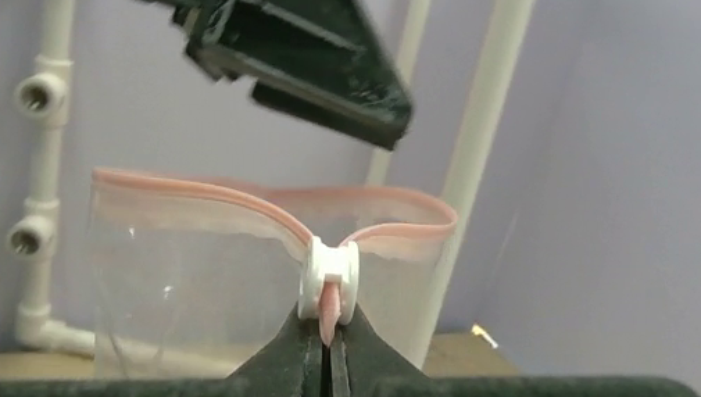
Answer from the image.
Distance between the spot at pixel (x=294, y=339) and the spot at pixel (x=467, y=127) please
Report lengths in inches. Number only. 13.4
Is the gap between the camera and the spot at pixel (x=75, y=243) smaller than 14 inches? no
How far into the scene is the spot at pixel (x=294, y=339), counting from the camera in inches? Number only. 3.9
Please report the distance between the lens and the spot at pixel (x=467, y=127). Report lengths in inches. Number only. 16.5
Next: the spot at pixel (x=196, y=39) or the spot at pixel (x=615, y=100), which is closer to the camera? spot at pixel (x=196, y=39)
